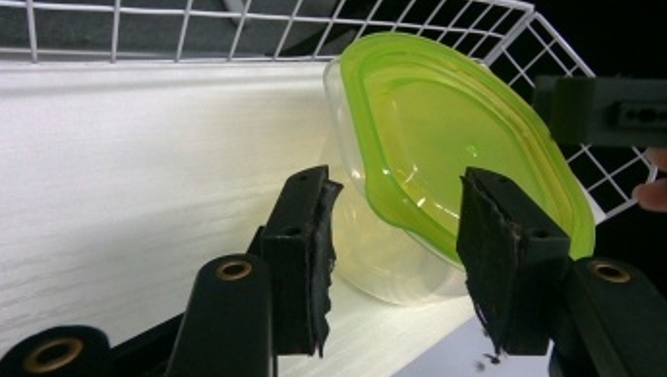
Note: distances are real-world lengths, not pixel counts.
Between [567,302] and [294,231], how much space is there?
1.92 inches

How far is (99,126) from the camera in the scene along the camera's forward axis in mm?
160

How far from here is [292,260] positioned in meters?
0.075

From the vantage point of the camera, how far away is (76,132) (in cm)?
15.6

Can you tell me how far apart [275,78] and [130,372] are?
0.165 m

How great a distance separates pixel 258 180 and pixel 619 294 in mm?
147

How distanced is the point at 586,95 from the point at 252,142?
0.444 feet

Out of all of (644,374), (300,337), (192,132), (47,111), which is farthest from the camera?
(192,132)

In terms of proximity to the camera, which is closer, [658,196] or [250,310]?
[250,310]

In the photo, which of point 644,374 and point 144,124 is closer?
point 644,374

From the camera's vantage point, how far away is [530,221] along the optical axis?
0.077 meters

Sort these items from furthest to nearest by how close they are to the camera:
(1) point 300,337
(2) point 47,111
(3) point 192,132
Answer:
(3) point 192,132
(2) point 47,111
(1) point 300,337

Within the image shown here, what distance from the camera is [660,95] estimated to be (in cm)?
13.7

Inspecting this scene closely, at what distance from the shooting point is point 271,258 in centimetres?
7.6

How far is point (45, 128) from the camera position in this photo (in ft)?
0.496

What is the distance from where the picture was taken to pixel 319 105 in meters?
0.218

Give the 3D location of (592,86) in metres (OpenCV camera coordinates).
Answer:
(0.092, -0.036, 0.142)

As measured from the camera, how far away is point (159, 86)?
176 millimetres

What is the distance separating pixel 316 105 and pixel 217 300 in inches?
6.40

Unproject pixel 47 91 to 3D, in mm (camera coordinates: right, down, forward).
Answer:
(-101, -34, 154)

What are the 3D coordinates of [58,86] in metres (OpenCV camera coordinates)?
(-0.099, -0.037, 0.157)

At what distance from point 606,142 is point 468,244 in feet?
0.289
